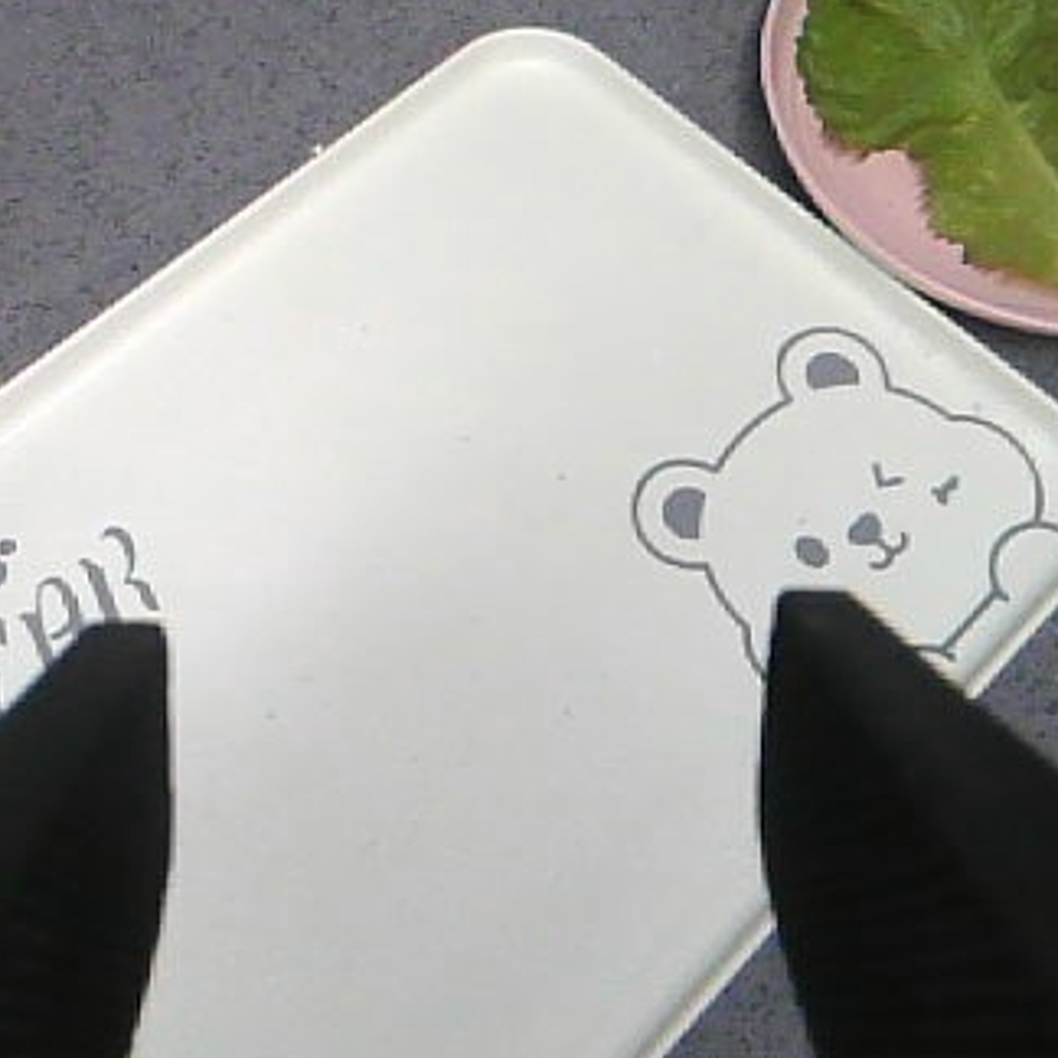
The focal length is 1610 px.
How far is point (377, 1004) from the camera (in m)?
0.414
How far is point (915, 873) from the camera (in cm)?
8.9
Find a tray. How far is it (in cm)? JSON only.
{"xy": [465, 455], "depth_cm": 49.5}
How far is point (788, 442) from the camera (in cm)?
50.0
